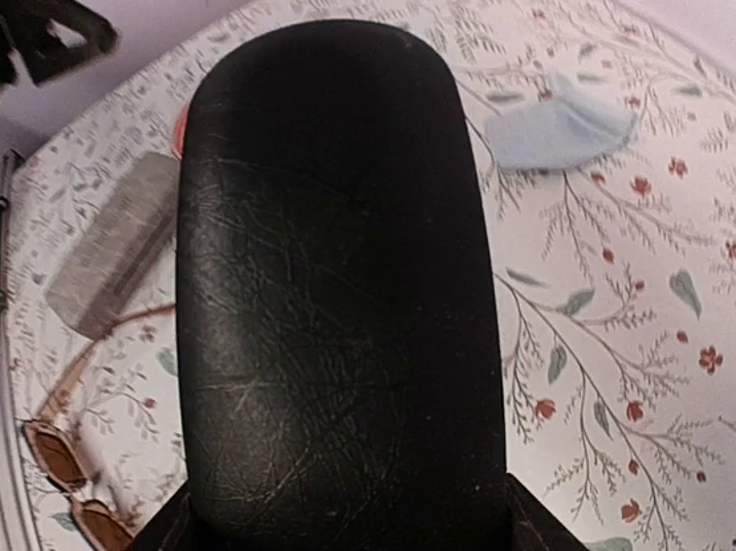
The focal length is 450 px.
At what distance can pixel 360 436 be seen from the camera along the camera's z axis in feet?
0.224

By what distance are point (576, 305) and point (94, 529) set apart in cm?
32.4

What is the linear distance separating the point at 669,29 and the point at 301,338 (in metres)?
0.480

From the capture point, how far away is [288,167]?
0.077m

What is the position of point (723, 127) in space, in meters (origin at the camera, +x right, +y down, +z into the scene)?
(0.289, -0.118, 0.275)

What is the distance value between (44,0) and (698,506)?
0.403 meters

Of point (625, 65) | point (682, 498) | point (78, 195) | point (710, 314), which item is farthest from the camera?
point (78, 195)

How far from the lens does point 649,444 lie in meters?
0.204

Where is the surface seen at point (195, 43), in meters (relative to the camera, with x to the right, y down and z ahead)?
(-0.215, -0.294, 0.490)

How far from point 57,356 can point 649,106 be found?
1.750 feet

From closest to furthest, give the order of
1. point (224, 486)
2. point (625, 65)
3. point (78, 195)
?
point (224, 486) < point (625, 65) < point (78, 195)

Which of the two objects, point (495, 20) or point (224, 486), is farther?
point (495, 20)

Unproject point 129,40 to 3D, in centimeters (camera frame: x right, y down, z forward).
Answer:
(-32.9, -32.8, 50.8)

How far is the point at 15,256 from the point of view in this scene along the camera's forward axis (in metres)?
0.396

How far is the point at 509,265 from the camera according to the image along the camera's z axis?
271 millimetres

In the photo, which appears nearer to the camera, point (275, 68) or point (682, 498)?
point (275, 68)

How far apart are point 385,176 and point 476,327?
3.0 centimetres

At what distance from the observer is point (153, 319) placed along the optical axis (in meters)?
0.313

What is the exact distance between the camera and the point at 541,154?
0.974 ft

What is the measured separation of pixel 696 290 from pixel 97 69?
2.293 feet

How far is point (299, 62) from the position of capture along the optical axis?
0.269 ft

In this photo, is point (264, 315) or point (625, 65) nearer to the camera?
point (264, 315)

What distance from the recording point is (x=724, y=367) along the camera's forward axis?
208 millimetres
